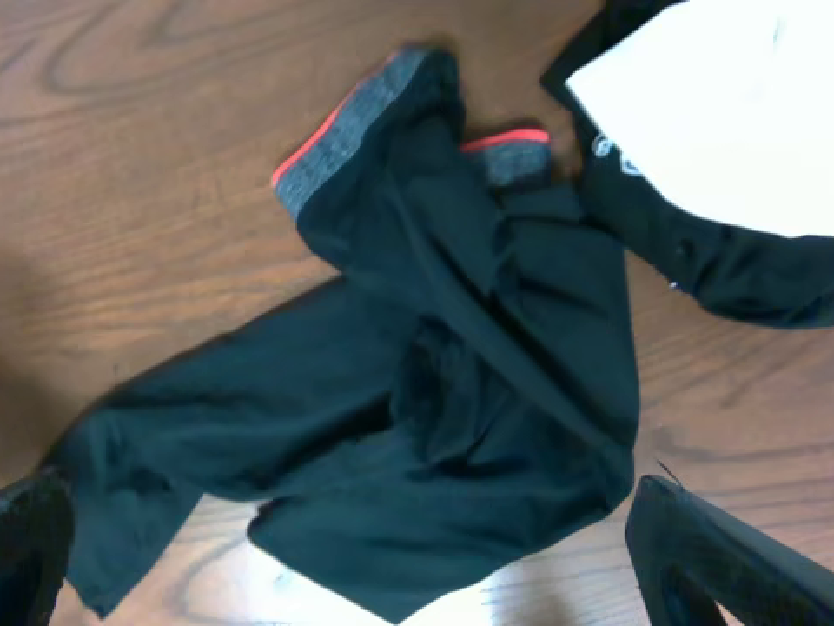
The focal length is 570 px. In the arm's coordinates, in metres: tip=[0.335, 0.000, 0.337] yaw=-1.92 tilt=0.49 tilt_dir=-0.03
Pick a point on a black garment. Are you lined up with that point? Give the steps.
Black garment: at (775, 280)
Spot straight below the gripper: (425, 374)
Offset right in the image ≈ 0.221 m
Offset up in the image ≈ 0.066 m
Image right, in the arm's axes = (cos(yaw), sin(yaw)) = (cos(-1.92), sin(-1.92)) = (-0.342, -0.940)
Image up, in the arm's axes = (-sin(yaw), cos(yaw)) = (0.940, -0.342)
Move = offset right * image right + offset up * image up = 0.221 * (-0.342, -0.940) + 0.066 * (0.940, -0.342) = (-0.014, -0.230) m
New position = tip + move = (0.335, 0.000) + (-0.014, -0.230) = (0.321, -0.230) m
Distance to move = sqrt((-0.014)^2 + (-0.230)^2) = 0.230 m
Lined up (within 0.02 m)? 0.230 >= 0.02, so no
